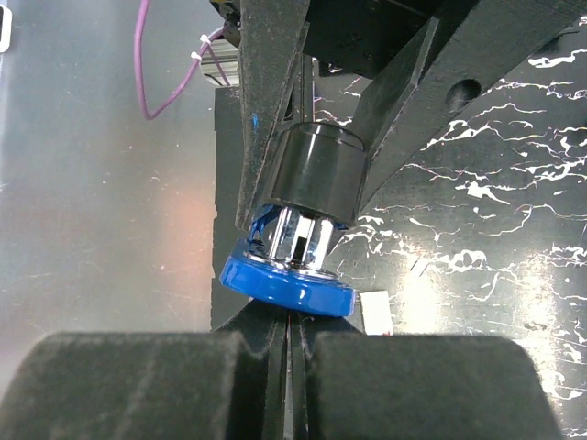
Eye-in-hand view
Operator: the depth at pixel (328, 302)?
Robot: 0.089 m
Operator: What is the Euclidean distance between pixel (458, 160) and pixel (473, 258)?
Robot: 0.123 m
Operator: Determine the distance from pixel (550, 133) to pixel (452, 199).
Robot: 0.143 m
Operator: Based on this photo, what's the distance between pixel (328, 302) and pixel (510, 254)?
Robot: 0.415 m
